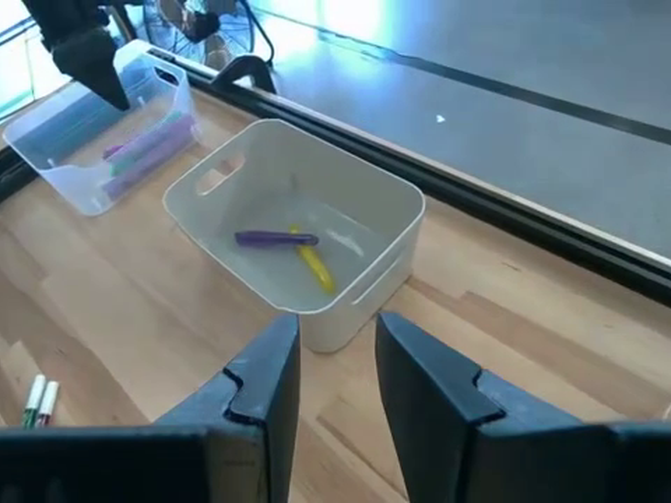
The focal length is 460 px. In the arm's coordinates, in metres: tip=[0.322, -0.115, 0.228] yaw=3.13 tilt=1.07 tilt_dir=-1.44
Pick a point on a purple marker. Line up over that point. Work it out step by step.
Purple marker: pixel (249, 238)
Spot straight below the gripper: below the image
Gap right in the image: about -0.115 m
Gap up in the image: about 0.235 m
Image right, in the arm's axes = (cos(yaw), sin(yaw)) = (cos(3.13), sin(3.13)) = (-1.000, 0.012)
Image up, in the arm's axes = (-sin(yaw), cos(yaw)) = (-0.012, -1.000)
Move = gap right * image right + gap up * image up = -0.115 * (-1.000, 0.012) + 0.235 * (-0.012, -1.000) = (0.112, -0.236) m
Goal = tip + move = (0.322, -0.115) + (0.112, -0.236) = (0.434, -0.351) m
Length of the move = sqrt(0.112^2 + (-0.236)^2) = 0.261 m
Lined up before the move (within 0.02 m)? 0.261 >= 0.02, so no
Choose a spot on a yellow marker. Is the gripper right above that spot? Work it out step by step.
Yellow marker: pixel (308, 253)
Spot straight below the gripper: below the image
Gap right in the image: about -0.058 m
Gap up in the image: about 0.207 m
Image right, in the arm's axes = (cos(yaw), sin(yaw)) = (cos(3.13), sin(3.13)) = (-1.000, 0.012)
Image up, in the arm's axes = (-sin(yaw), cos(yaw)) = (-0.012, -1.000)
Move = gap right * image right + gap up * image up = -0.058 * (-1.000, 0.012) + 0.207 * (-0.012, -1.000) = (0.056, -0.208) m
Goal = tip + move = (0.322, -0.115) + (0.056, -0.208) = (0.378, -0.323) m
Length of the move = sqrt(0.056^2 + (-0.208)^2) = 0.215 m
Lined up (within 0.02 m)? 0.215 >= 0.02, so no
